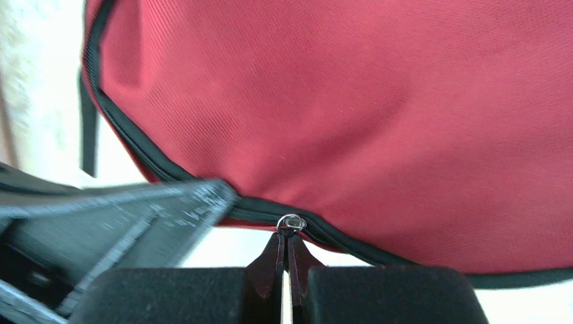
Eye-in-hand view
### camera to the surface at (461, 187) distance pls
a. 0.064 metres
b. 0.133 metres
b.

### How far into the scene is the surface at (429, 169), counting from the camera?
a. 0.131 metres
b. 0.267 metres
a.

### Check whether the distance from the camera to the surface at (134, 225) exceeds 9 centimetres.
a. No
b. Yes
b.

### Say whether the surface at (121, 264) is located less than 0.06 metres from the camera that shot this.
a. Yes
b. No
b.

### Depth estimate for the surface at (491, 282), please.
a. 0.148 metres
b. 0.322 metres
a.

